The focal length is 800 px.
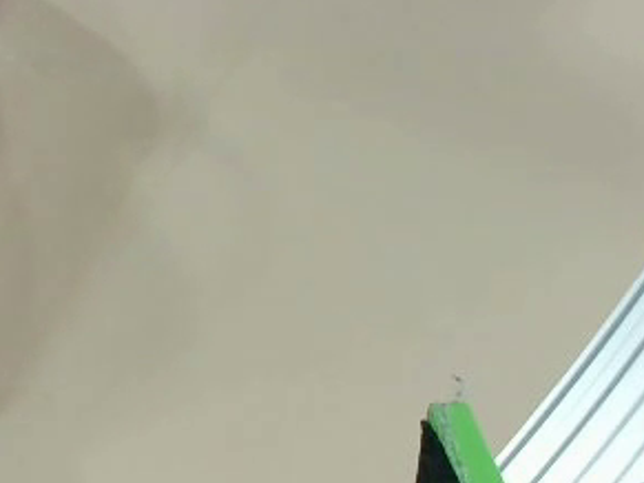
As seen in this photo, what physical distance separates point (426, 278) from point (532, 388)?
8.9 cm

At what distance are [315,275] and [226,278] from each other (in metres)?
0.046

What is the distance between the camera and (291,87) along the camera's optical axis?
16.33 inches

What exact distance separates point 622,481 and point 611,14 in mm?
373

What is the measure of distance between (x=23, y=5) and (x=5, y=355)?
192 mm

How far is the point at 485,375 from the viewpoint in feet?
1.421

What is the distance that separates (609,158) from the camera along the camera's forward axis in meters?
0.433

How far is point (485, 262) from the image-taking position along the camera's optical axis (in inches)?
16.91

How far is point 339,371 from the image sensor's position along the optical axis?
42.5cm

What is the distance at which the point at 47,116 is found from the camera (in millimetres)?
404

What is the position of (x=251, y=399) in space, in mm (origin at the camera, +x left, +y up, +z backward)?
(37, -85, -422)

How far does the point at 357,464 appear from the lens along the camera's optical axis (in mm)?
429

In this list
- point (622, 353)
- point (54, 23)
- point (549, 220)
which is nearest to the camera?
point (54, 23)

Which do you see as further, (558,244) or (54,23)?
(558,244)

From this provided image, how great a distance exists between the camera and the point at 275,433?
1.392 feet

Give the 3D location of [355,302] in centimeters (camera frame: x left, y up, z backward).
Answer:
(-1.8, -3.2, -42.4)

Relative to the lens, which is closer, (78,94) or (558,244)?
(78,94)

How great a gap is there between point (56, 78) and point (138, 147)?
58mm

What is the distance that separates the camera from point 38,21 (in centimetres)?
40.1

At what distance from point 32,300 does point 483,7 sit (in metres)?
0.292

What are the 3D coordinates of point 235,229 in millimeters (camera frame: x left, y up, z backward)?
(45, 6, -416)

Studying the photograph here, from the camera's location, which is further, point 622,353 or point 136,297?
point 622,353

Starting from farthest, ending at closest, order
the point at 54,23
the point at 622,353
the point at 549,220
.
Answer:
the point at 622,353, the point at 549,220, the point at 54,23
